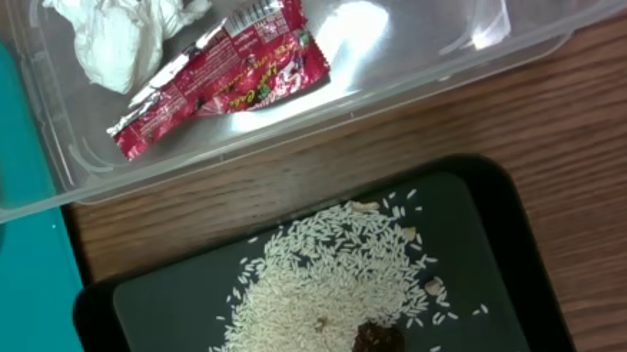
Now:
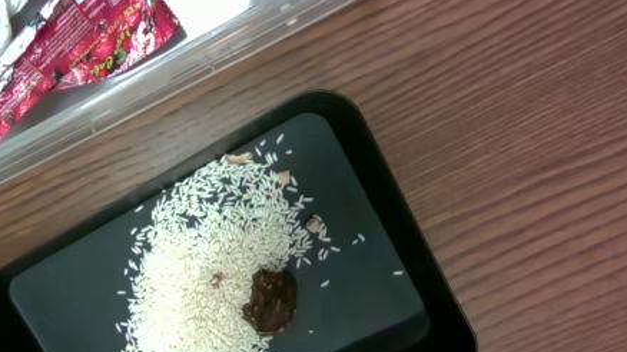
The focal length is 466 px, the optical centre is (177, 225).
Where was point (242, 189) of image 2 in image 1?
[362, 238]
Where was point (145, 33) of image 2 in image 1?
[292, 73]
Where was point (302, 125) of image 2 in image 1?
[438, 184]
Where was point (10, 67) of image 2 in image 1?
[158, 90]
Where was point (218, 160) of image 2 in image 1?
[342, 206]
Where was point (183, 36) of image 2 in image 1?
[328, 81]
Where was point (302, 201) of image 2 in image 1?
[425, 260]
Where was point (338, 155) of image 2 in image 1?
[473, 220]
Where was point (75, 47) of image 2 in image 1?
[221, 78]
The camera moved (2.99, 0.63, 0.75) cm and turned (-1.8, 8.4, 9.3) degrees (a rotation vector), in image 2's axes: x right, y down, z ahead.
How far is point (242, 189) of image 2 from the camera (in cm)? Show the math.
Same point in image 1: (362, 238)
Lens distortion: small
With the camera's turn undone = (362, 238) rotated by (1.8, -8.4, -9.3) degrees = (286, 200)
Shift in x = 286 − 242 = 44 px
Pixels from centre = 286 − 177 = 109 px
Depth = (focal length × move right − pixels from centre × move ahead) / shift = (466 × 2.99 − 109 × 0.75) / 44 = (1393.34 − 81.75) / 44 = 1311.59 / 44 = 29.8 cm
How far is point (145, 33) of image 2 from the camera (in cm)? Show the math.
Same point in image 1: (292, 73)
Lens distortion: small
With the camera's turn undone = (292, 73) rotated by (1.8, -8.4, -9.3) degrees = (196, 49)
Shift in x = 196 − 145 = 51 px
Pixels from centre = 196 − 177 = 19 px
Depth = (focal length × move right − pixels from centre × move ahead) / shift = (466 × 2.99 − 19 × 0.75) / 51 = (1393.34 − 14.25) / 51 = 1379.09 / 51 = 27.0 cm
